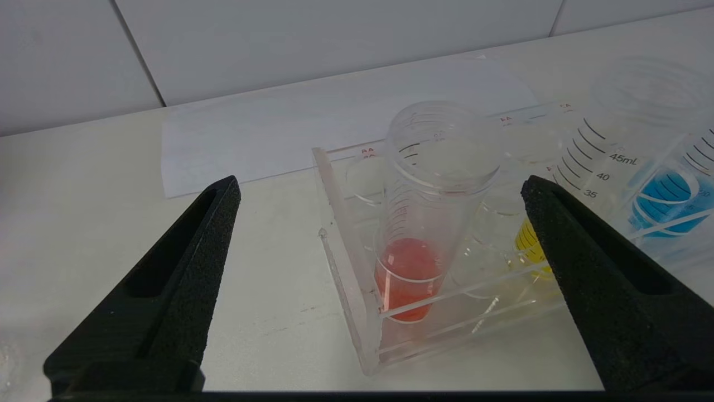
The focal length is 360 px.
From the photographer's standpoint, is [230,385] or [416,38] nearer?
[230,385]

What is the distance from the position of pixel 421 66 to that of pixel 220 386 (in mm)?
306

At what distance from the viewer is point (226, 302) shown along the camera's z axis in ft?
0.65

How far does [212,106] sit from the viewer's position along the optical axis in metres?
0.31

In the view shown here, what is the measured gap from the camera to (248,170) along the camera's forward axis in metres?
0.26

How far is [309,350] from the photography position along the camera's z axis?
0.18 metres

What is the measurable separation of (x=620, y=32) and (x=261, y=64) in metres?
0.39

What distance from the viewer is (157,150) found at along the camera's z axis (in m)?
0.28

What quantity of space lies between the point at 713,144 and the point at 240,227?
24.2cm

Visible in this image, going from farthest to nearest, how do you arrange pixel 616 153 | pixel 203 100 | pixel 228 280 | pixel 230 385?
1. pixel 203 100
2. pixel 228 280
3. pixel 230 385
4. pixel 616 153

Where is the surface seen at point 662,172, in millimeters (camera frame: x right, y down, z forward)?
(147, -12, 169)

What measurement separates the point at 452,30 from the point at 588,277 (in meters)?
0.32

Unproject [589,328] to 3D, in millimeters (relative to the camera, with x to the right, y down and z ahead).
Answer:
(56, 31, 85)

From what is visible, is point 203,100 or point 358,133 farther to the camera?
point 203,100

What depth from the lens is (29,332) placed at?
0.19 metres

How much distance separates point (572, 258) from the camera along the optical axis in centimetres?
9.3

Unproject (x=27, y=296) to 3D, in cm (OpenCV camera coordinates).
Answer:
(-18.6, 5.6, 20.3)

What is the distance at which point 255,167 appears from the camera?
26.2cm

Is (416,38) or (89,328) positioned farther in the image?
(416,38)

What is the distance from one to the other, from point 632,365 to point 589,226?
0.04m

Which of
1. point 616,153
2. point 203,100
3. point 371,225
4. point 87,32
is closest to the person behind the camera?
point 616,153

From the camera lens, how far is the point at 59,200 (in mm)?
248

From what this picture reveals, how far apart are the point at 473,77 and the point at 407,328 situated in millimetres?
242
